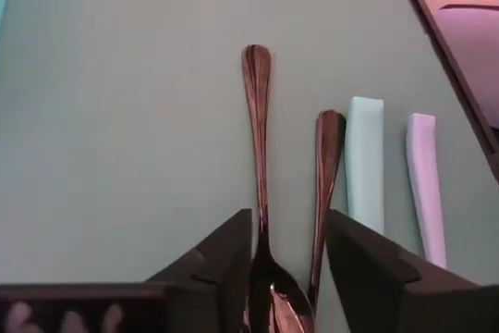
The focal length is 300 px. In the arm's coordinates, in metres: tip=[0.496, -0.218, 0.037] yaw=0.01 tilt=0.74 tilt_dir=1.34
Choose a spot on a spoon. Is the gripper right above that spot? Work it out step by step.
Spoon: pixel (274, 288)
Going straight down, the gripper lands at: (269, 235)
Error right in the picture ≈ 0.001 m
Error up in the picture ≈ -0.023 m
Picture right, in the arm's axes = (cos(yaw), sin(yaw)) = (cos(0.01), sin(0.01)) = (1.000, 0.010)
Picture up, in the arm's axes = (-sin(yaw), cos(yaw)) = (-0.010, 1.000)
Move = error right × picture right + error up × picture up = 0.001 × (1.000, 0.010) + (-0.023) × (-0.010, 1.000) = (0.001, -0.023) m
New position = tip + move = (0.496, -0.218) + (0.001, -0.023) = (0.497, -0.241) m
Distance to move = √(0.001² + (-0.023)²) = 0.023 m
Lined up (within 0.02 m)? 0.023 ≥ 0.02, so no
